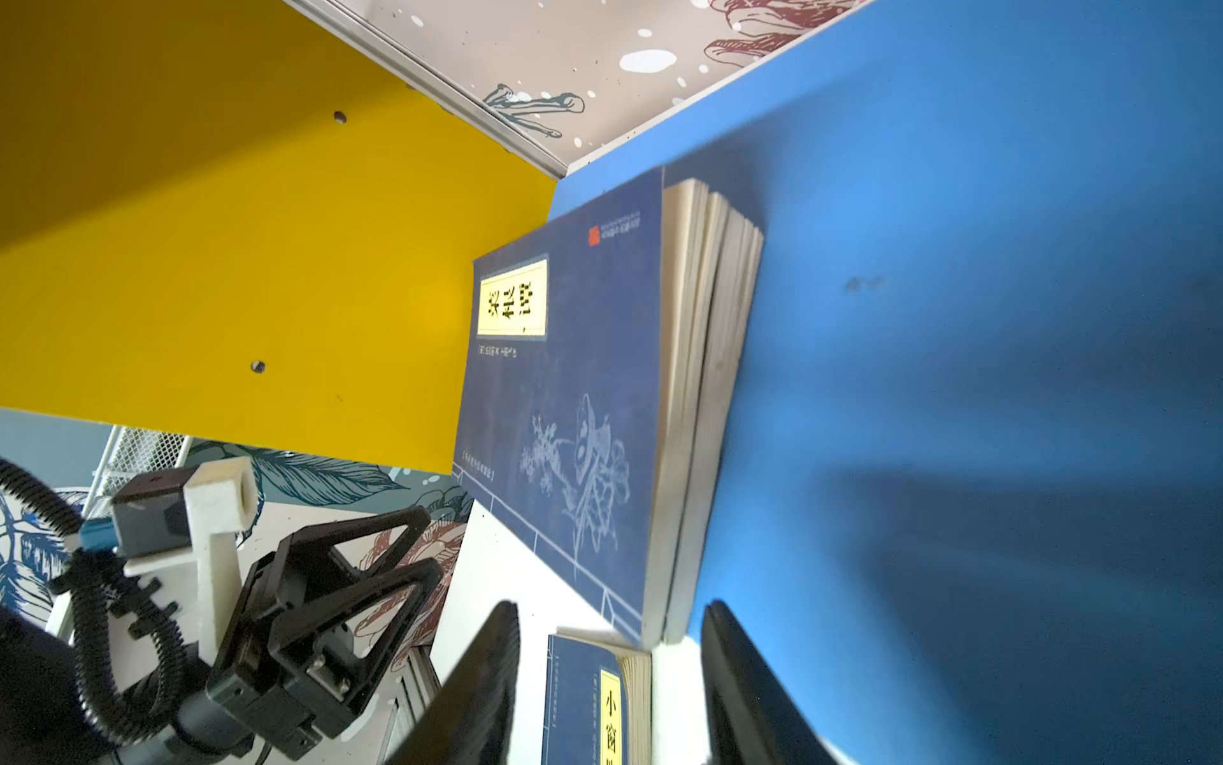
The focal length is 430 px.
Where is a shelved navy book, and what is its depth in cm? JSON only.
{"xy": [609, 306], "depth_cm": 14.5}
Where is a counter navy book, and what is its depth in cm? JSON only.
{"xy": [558, 415], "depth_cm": 16.9}
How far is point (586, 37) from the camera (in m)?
0.453
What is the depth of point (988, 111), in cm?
10.5
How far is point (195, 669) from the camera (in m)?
0.220
